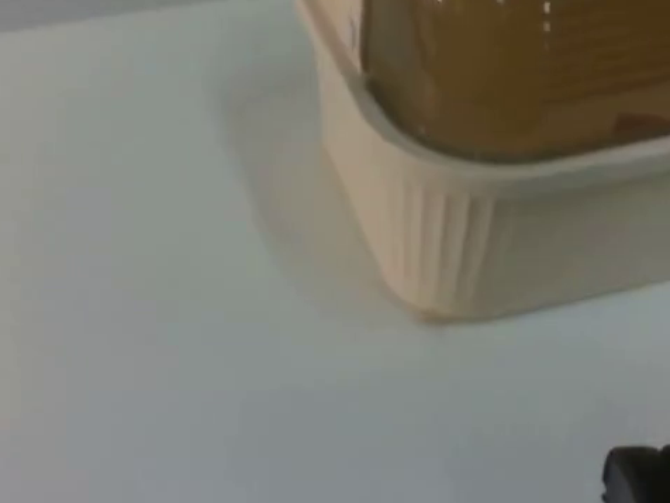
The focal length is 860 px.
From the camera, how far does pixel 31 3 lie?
2.357 ft

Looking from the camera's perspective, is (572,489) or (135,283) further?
(135,283)

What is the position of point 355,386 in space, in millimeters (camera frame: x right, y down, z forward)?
(11, 75, 479)

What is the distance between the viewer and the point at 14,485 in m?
0.436

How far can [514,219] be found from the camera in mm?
432

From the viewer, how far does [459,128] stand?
1.377 feet

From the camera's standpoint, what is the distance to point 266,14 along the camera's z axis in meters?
0.748

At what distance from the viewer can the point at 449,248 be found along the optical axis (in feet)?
1.497

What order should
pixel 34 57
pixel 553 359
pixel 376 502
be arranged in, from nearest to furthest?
1. pixel 376 502
2. pixel 553 359
3. pixel 34 57

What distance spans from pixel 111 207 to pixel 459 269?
247 mm

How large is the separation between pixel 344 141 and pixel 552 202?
152mm

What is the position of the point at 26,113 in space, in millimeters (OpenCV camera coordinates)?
(-233, -104, 653)

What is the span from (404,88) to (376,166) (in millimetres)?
43

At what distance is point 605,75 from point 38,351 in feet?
1.114

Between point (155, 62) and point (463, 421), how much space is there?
400mm

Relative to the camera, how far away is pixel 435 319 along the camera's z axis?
512mm

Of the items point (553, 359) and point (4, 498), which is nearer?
point (4, 498)

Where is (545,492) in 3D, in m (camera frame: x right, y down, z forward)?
(0.105, 0.121, 0.435)

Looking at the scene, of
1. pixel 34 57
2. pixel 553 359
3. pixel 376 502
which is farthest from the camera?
pixel 34 57

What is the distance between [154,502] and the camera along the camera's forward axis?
42.9 centimetres

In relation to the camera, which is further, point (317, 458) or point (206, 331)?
point (206, 331)

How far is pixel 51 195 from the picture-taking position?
58.8 centimetres

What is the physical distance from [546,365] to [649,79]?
6.49 inches
